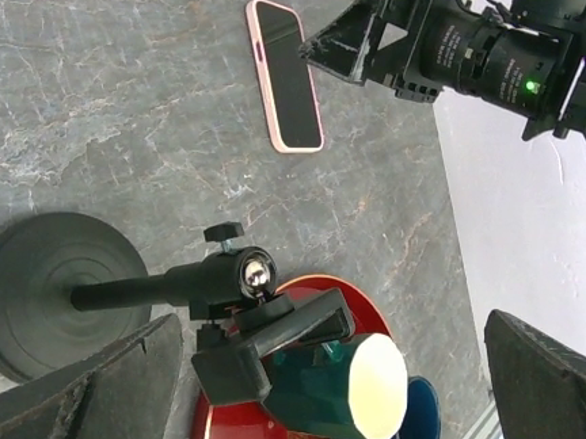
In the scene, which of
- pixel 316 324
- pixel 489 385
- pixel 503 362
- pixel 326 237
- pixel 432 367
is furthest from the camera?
pixel 489 385

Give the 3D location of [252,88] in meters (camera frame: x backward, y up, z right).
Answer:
(-0.523, 0.125, -0.037)

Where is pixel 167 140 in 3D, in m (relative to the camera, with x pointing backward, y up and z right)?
(-0.436, 0.062, -0.099)

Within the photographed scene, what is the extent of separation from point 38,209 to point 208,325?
16.3 centimetres

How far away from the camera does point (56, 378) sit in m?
0.097

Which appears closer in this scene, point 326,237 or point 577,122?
point 577,122

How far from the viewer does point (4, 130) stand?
34.2cm

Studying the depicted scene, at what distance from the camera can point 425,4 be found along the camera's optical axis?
40.3 centimetres

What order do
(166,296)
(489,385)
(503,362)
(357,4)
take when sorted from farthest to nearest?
(489,385) → (357,4) → (166,296) → (503,362)

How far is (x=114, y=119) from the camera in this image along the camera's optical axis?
40.2cm

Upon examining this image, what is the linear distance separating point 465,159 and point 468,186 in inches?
1.76

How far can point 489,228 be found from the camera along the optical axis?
33.33 inches

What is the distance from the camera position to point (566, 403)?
0.090m

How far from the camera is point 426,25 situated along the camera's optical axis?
0.408 metres

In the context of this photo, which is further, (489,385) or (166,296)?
(489,385)

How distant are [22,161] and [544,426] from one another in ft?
1.110

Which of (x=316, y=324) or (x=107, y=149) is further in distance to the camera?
(x=107, y=149)

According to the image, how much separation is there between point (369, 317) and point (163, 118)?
0.302 meters

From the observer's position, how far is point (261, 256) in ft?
0.797

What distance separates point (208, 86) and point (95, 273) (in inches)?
8.01

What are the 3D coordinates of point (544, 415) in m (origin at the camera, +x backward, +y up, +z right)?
(-0.100, -0.039, 0.050)

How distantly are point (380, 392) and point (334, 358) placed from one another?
0.050 meters

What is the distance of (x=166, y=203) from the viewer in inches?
16.69
